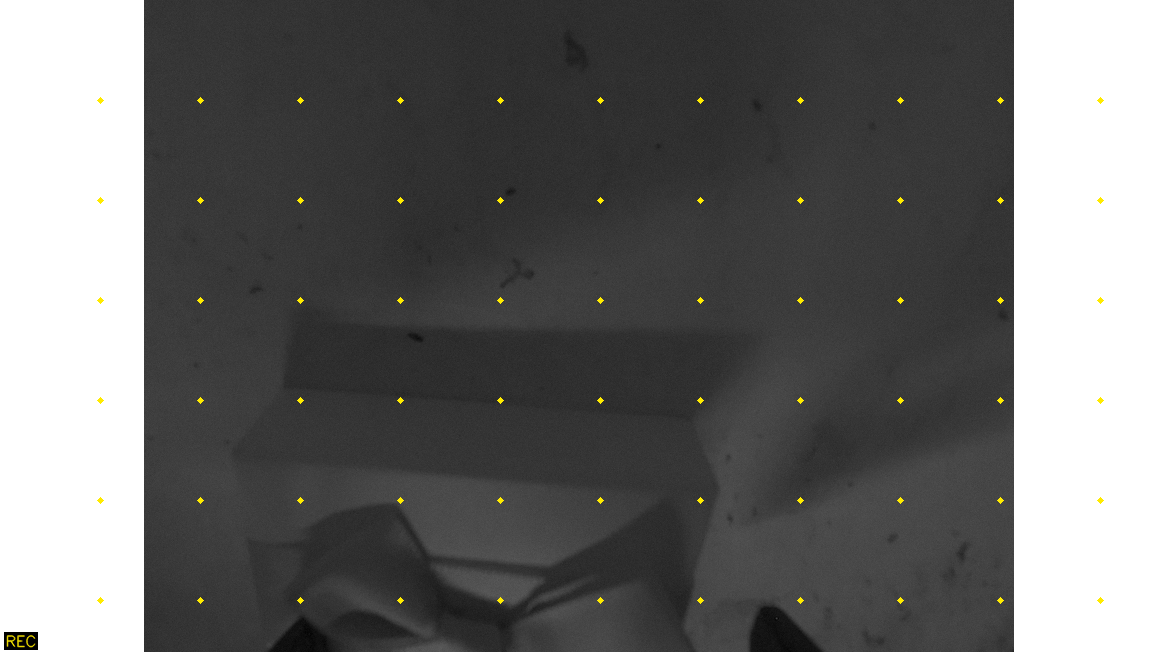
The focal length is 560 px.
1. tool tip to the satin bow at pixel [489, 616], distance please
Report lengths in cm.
1.0
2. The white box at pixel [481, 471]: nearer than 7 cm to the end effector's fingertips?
yes
